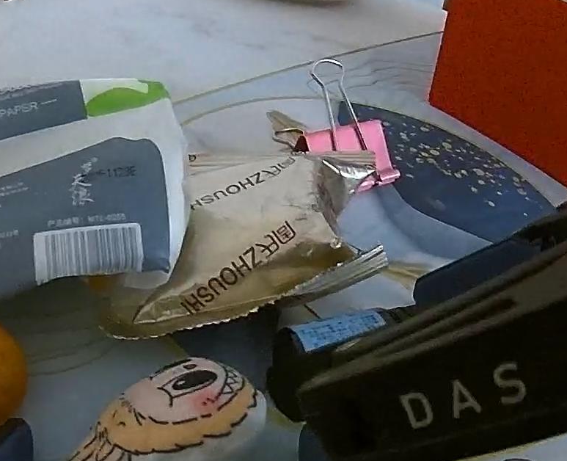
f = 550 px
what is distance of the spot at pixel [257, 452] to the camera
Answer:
15.4 cm
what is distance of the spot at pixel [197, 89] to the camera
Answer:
33.2 cm
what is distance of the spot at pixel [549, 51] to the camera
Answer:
29.4 cm
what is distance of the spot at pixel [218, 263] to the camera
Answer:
17.3 cm
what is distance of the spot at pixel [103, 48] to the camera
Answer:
37.3 cm
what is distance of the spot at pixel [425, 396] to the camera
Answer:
7.7 cm
